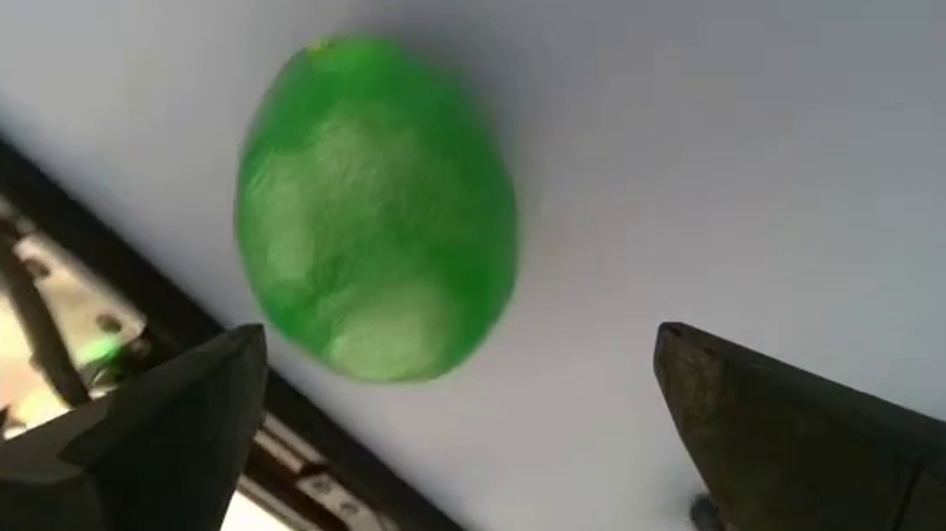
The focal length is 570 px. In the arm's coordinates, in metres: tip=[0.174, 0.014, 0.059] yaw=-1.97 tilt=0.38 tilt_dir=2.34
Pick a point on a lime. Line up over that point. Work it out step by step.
Lime: pixel (375, 206)
Going straight down, the gripper lands at: (465, 295)
Offset right in the image ~ -0.019 m
Offset up in the image ~ 0.021 m
Image right, in the arm's axes = (cos(yaw), sin(yaw)) = (cos(-1.97), sin(-1.97)) = (-0.389, -0.921)
Image up, in the arm's axes = (-sin(yaw), cos(yaw)) = (0.921, -0.389)
Move = offset right * image right + offset up * image up = -0.019 * (-0.389, -0.921) + 0.021 * (0.921, -0.389) = (0.027, 0.009) m
Goal = tip + move = (0.174, 0.014) + (0.027, 0.009) = (0.201, 0.023) m
Distance to move = sqrt(0.027**2 + 0.009**2) = 0.028 m
Lined up before moving (within 0.02 m)? 0.028 >= 0.02, so no
